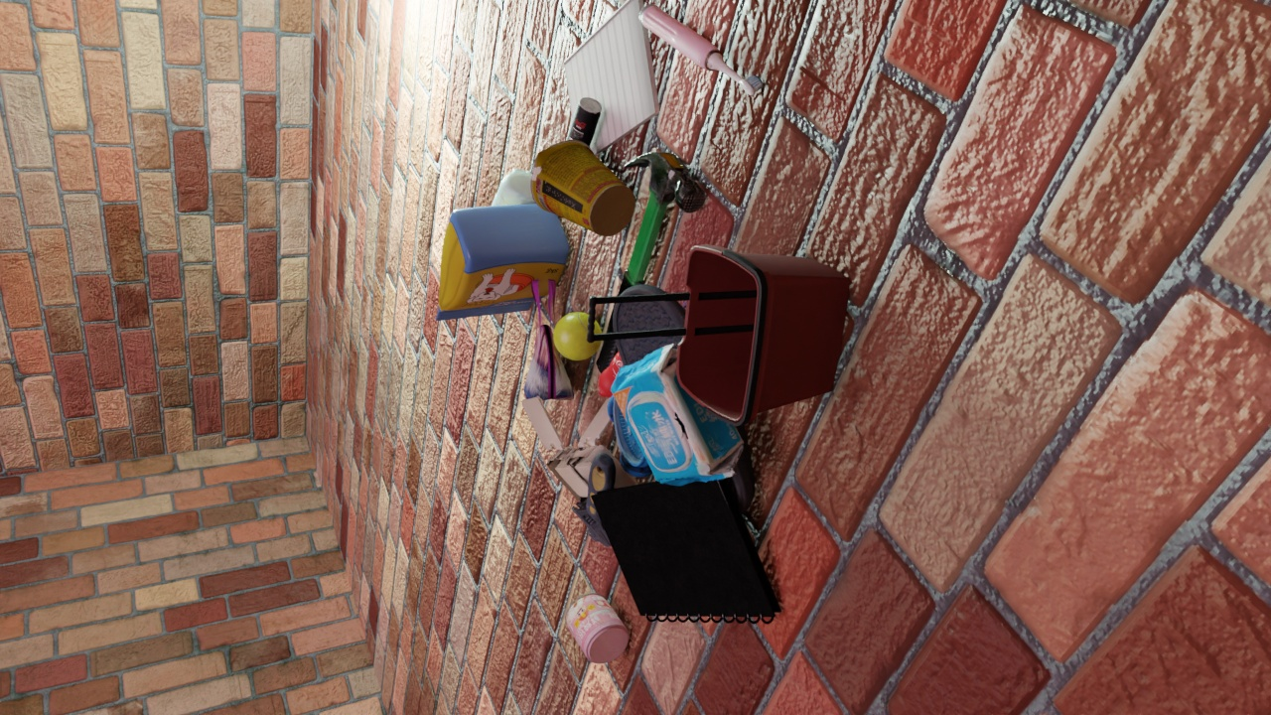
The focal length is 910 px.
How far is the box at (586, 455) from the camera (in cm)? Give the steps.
Edges: (538, 398), (578, 497)
Physical span across the view ~ 14.3 cm
Apparent span = sqrt((578 - 538)**2 + (497 - 398)**2) = 107 px
Depth = focal length * physical span / apparent span = 910 * 14.3 / 107 = 121.6 cm
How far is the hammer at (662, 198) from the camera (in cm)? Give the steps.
Edges: (666, 151), (644, 345)
Physical span across the view ~ 23.6 cm
Apparent span = sqrt((666 - 644)**2 + (345 - 151)**2) = 195 px
Depth = focal length * physical span / apparent span = 910 * 23.6 / 195 = 110.1 cm
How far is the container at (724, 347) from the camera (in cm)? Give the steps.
Edges: (587, 333), (844, 333)
Physical span across the view ~ 22.7 cm
Apparent span = 844 - 587 = 257 px
Depth = focal length * physical span / apparent span = 910 * 22.7 / 257 = 80.4 cm
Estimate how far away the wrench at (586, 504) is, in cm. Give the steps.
Edges: (602, 451), (596, 541)
Physical span across the view ~ 11.6 cm
Apparent span = sqrt((602 - 596)**2 + (541 - 451)**2) = 90 px
Depth = focal length * physical span / apparent span = 910 * 11.6 / 90 = 117.3 cm
